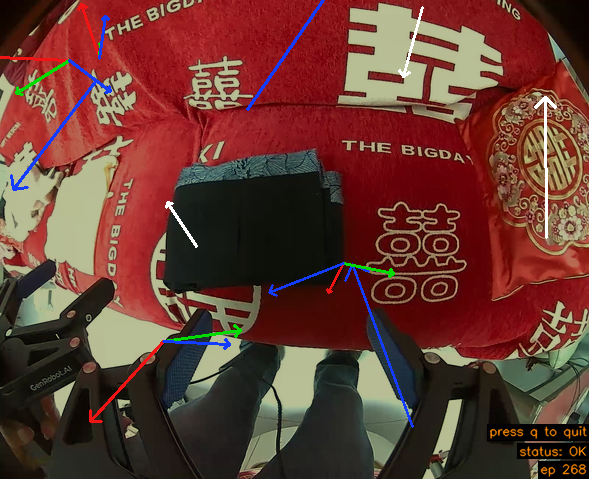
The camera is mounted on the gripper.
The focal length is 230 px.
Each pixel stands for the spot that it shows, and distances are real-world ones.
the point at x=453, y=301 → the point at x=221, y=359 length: 33.0 inches.
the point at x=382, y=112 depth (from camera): 15.4 inches.
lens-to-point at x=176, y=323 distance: 17.5 inches.
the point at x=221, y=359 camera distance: 32.3 inches.
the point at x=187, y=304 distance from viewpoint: 16.1 inches.
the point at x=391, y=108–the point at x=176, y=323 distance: 26.5 inches.
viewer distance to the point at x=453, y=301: 12.4 inches.
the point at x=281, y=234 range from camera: 11.9 inches.
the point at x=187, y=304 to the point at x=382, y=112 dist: 22.6 inches.
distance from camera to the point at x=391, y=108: 15.3 inches.
